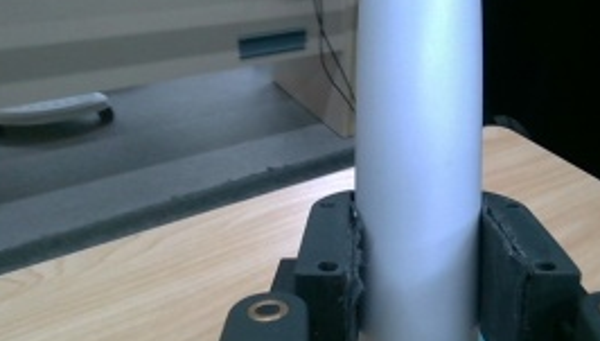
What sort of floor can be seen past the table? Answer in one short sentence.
The floor is grey and looks like carpet.
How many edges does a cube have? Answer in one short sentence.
A cube has twelve edges.
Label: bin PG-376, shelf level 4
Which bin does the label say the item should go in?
Bin PG-376
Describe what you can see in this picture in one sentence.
A smooth, pale grey cylindrical object stands between my black gripper fingers above a light table, with a grey floor and some furniture in the background.
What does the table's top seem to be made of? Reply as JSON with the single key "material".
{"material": "wood or wood-effect laminate"}
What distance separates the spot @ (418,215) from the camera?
roughly 9 centimetres
